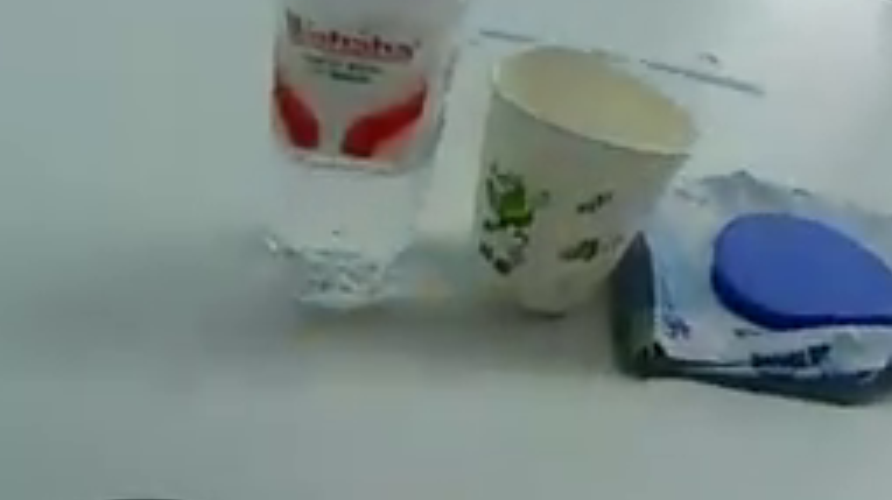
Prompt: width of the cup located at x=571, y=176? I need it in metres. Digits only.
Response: 0.061

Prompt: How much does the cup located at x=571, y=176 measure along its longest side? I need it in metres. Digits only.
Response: 0.088

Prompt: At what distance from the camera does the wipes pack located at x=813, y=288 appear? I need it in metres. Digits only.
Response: 0.306

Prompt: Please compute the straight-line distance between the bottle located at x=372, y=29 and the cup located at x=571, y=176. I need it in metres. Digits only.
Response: 0.078

